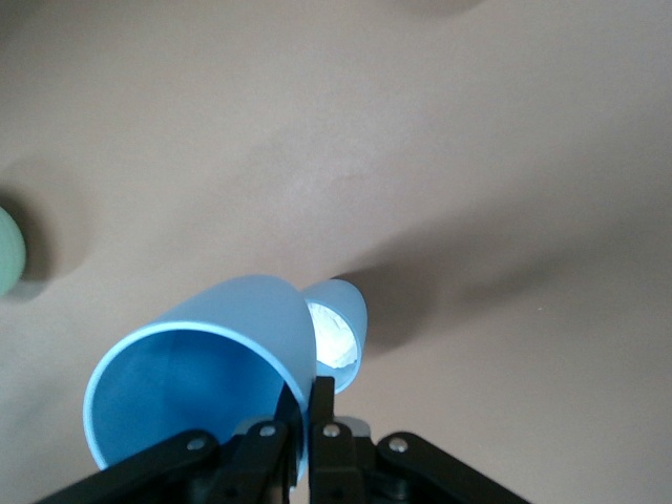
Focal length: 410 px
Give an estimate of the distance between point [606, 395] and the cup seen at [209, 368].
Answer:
351 mm
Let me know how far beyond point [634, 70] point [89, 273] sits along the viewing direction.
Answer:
143 mm
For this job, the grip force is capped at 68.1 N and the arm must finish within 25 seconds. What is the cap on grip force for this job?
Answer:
The grip force is capped at 68.1 N.
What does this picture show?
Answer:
A black robot gripper reaches to a light blue cup with a smaller blue cup-like object beside it, on a plain pale surface with a rounded mint-green object at the left edge.
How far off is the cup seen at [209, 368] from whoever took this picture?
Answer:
209 mm
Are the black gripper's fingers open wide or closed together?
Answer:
The gripper's fingers are closed or very nearly closed together.
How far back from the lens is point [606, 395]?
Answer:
363 mm
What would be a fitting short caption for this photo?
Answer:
Gripper at a light blue cup
